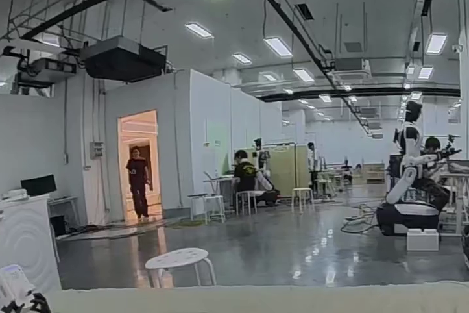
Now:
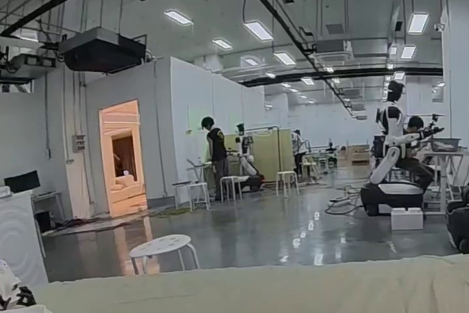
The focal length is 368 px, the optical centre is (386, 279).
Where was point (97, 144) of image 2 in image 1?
[115, 152]
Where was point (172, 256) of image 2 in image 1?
[188, 269]
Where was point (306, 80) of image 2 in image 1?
[324, 97]
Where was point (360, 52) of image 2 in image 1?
[378, 71]
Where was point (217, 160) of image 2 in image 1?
[233, 174]
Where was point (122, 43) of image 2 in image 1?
[142, 53]
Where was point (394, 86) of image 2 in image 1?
[411, 106]
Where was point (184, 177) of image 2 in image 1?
[200, 189]
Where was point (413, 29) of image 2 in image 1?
[431, 50]
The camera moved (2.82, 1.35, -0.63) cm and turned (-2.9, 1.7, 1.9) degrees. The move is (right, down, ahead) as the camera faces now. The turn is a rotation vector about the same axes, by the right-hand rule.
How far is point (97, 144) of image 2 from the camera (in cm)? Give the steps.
Match in image 1: (115, 152)
Lens distortion: too large to triangulate
Depth: about 552.9 cm
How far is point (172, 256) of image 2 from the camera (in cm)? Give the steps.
Match in image 1: (188, 269)
Lens distortion: too large to triangulate
Depth: about 149.9 cm
